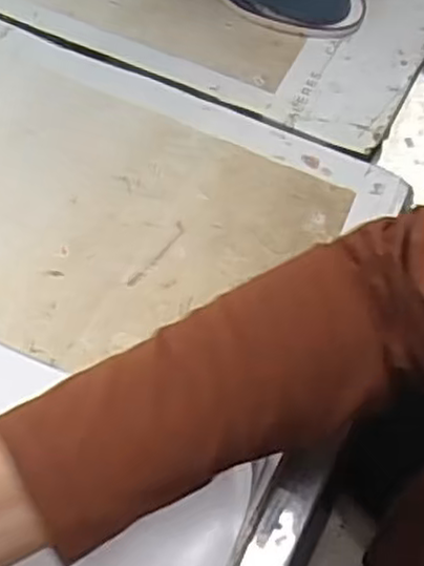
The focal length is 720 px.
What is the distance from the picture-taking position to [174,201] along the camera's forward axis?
21.35 inches

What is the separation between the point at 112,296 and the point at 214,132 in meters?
0.166

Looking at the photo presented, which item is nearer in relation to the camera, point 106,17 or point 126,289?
point 126,289

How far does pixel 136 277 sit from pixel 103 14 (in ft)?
0.947

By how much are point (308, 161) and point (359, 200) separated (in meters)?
0.052

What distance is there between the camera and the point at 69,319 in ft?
1.613

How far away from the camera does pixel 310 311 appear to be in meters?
0.362

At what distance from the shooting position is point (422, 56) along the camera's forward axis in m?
0.629

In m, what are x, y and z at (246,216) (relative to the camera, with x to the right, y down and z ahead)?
(0.025, -0.050, 0.536)

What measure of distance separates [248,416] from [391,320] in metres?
0.085

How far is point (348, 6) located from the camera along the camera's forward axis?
640mm

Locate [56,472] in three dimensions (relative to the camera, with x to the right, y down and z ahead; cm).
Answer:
(-6.5, 7.8, 30.8)

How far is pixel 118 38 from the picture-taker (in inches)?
25.06

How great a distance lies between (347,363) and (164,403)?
0.096 metres

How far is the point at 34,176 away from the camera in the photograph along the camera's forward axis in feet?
1.818

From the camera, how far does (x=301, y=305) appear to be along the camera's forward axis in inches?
14.34

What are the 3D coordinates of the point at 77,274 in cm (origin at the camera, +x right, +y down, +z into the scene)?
(-9.5, -0.7, 50.7)

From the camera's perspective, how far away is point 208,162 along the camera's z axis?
56.0cm

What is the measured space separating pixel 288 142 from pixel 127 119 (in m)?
0.131
